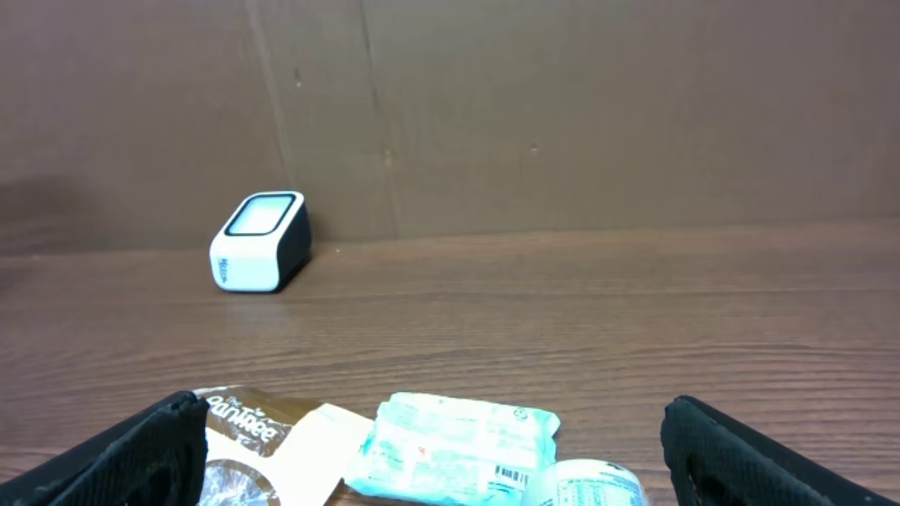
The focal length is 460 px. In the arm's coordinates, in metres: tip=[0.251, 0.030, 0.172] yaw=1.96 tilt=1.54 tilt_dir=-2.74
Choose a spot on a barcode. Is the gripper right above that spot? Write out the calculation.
Barcode: at (501, 471)
Where the gripper would land: below the picture
Offset right in the picture ≈ 0.015 m
Offset up in the picture ≈ 0.111 m
Picture right, in the arm's axes = (cos(yaw), sin(yaw)) = (cos(1.96), sin(1.96)) = (-0.379, 0.925)
Picture up, in the arm's axes = (-sin(yaw), cos(yaw)) = (-0.925, -0.379)
Move = offset right * picture right + offset up * picture up = 0.015 * (-0.379, 0.925) + 0.111 * (-0.925, -0.379) = (-0.108, -0.028) m
New position = tip + move = (0.251, 0.030) + (-0.108, -0.028) = (0.143, 0.002) m
Length of the move = sqrt((-0.108)^2 + (-0.028)^2) = 0.112 m
Lined up (within 0.02 m)? 0.112 >= 0.02, so no
